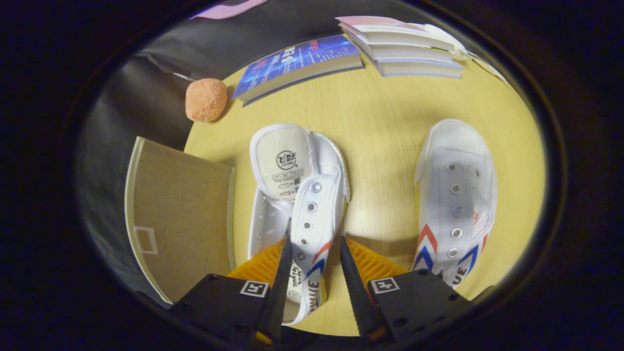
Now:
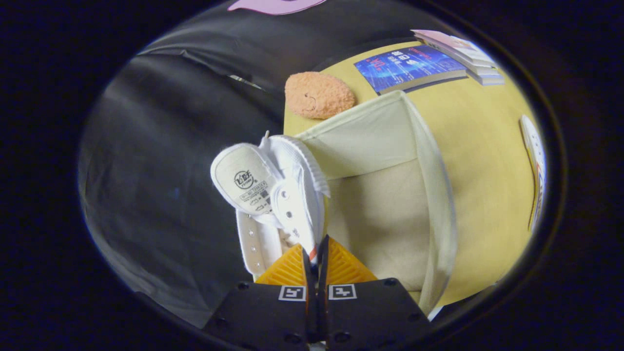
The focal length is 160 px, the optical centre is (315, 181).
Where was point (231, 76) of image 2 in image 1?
[174, 73]
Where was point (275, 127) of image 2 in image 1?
hidden
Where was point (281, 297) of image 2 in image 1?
on the gripper
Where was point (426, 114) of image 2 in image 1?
[260, 121]
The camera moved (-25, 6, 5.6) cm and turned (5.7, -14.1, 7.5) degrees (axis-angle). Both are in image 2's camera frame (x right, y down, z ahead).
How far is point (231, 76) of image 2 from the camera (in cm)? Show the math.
Same point in image 1: (174, 73)
Lens distortion: too large to triangulate
Estimated depth ≈ 43.8 cm
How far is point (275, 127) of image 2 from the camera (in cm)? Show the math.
Same point in image 1: hidden, so can't triangulate
Estimated depth ≈ 58.5 cm
